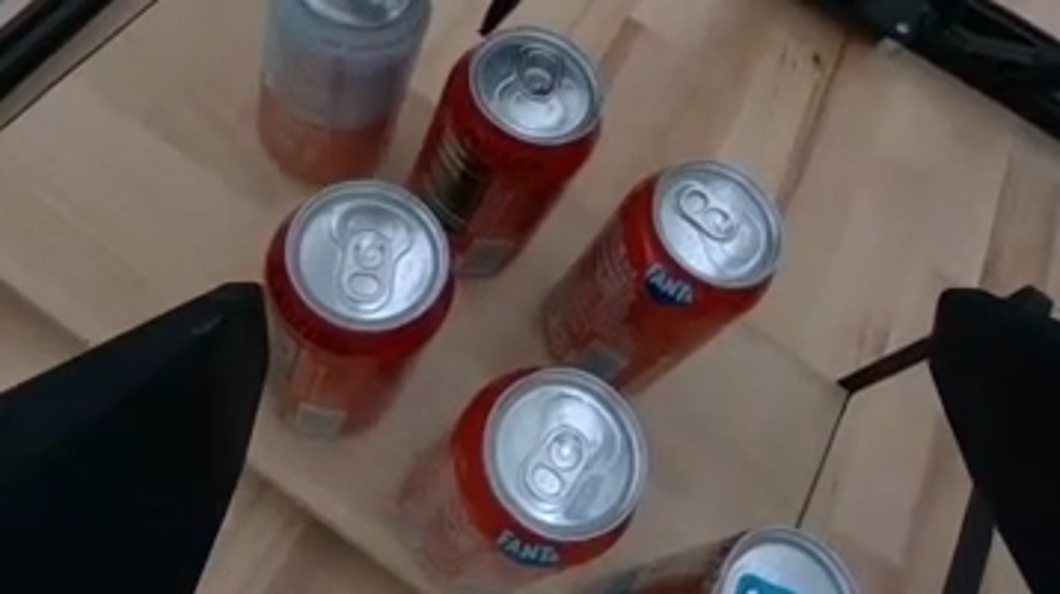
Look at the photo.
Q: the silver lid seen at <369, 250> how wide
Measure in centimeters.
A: ~5.0 cm
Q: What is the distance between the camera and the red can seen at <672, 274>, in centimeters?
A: ~36.0 cm
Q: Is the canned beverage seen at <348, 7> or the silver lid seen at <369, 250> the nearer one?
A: The silver lid
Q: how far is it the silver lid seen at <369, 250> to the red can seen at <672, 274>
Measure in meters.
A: ~0.114 m
